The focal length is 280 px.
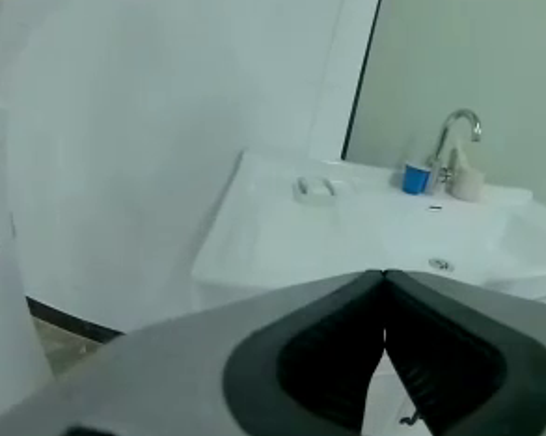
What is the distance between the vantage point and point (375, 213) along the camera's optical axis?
0.653 meters

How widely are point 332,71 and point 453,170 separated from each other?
1.506 feet

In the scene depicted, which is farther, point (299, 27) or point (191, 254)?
point (191, 254)

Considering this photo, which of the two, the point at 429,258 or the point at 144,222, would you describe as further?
the point at 144,222

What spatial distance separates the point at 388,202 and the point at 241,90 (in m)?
0.467

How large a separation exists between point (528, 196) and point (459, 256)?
1.500 ft

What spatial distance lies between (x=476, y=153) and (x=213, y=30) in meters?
0.965

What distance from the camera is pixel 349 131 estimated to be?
0.817m

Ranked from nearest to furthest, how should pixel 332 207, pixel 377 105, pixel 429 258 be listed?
pixel 332 207 < pixel 429 258 < pixel 377 105

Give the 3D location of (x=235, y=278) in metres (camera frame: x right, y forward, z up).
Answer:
(-0.038, 0.305, -0.061)

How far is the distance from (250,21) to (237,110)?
0.231 m

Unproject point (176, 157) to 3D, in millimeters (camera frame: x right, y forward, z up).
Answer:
(-259, 766, 148)

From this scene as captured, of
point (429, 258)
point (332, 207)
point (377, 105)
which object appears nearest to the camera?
point (332, 207)

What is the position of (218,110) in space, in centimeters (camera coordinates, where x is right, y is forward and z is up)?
(-14.8, 71.2, 26.3)

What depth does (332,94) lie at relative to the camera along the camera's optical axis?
0.670 meters

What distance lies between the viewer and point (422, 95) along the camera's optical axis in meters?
0.761

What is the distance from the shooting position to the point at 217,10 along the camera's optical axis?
2.022ft

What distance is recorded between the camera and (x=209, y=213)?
81.8 cm

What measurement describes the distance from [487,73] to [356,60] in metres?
0.562

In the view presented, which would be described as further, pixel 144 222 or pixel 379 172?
pixel 144 222

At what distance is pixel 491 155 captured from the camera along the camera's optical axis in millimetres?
831

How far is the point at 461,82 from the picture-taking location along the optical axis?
0.733 meters

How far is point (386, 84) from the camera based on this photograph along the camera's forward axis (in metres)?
0.755
